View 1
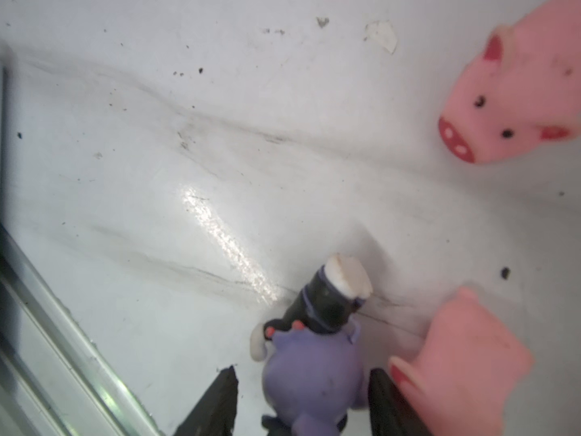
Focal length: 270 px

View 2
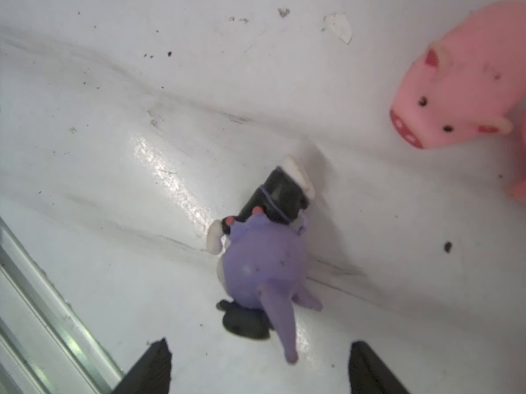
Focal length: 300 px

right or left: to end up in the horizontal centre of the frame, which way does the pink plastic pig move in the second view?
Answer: left
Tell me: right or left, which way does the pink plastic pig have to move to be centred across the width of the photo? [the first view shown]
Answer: left
